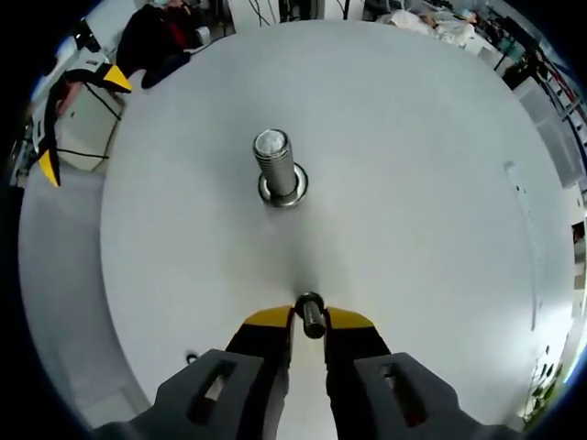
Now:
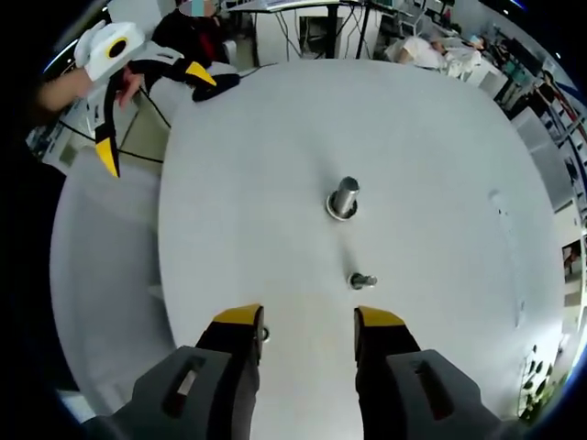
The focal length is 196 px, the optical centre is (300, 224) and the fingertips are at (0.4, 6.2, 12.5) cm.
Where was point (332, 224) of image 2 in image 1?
[276, 212]
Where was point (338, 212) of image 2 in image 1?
[279, 196]
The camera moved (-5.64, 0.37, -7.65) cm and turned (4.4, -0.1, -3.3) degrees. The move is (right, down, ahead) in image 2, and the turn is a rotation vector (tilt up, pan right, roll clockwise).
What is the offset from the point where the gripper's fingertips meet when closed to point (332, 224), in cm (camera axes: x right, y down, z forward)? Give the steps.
In image 1: (276, 212)
Lens distortion: small
With the camera's turn undone = (276, 212) rotated by (-4.4, 0.1, 3.3) degrees = (277, 226)
Disparity in x = 277 - 332 = -55 px
Pixels from centre = 277 - 300 = -23 px
Depth = (focal length * move right - pixels from centre * move ahead) / disparity = (196 * (-5.64) - (-23) * (-7.65)) / (-55) = (-1105.44 - 175.95) / (-55) = -1281.39 / (-55) = 23.3 cm
Right of the camera = (x - centre x) * depth / focal length = (332 - 300) * 23.3 / 196 = 3.8 cm
Down from the camera = (y - centre y) * depth / focal length = (224 - 224) * 23.3 / 196 = 0.0 cm
Offset = (right, down, depth) - fingertips = (3.8, 0.0, 23.3) - (0.4, 6.2, 12.5) = (3.4, -6.2, 10.8) cm
Between the fingers? no
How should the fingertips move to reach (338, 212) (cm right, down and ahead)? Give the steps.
In image 1: (279, 196)
Lens distortion: small
With the camera's turn undone = (279, 196) rotated by (-4.4, 0.1, 3.3) degrees = (281, 210)
Disparity in x = 281 - 338 = -57 px
Pixels from centre = 281 - 300 = -19 px
Depth = (focal length * move right - pixels from centre * move ahead) / disparity = (196 * (-5.64) - (-19) * (-7.65)) / (-57) = (-1105.44 - 145.35) / (-57) = -1250.79 / (-57) = 21.9 cm
Right of the camera = (x - centre x) * depth / focal length = (338 - 300) * 21.9 / 196 = 4.2 cm
Down from the camera = (y - centre y) * depth / focal length = (212 - 224) * 21.9 / 196 = -1.3 cm
Offset = (right, down, depth) - fingertips = (4.2, -1.3, 21.9) - (0.4, 6.2, 12.5) = (3.8, -7.5, 9.4) cm
Between the fingers? no
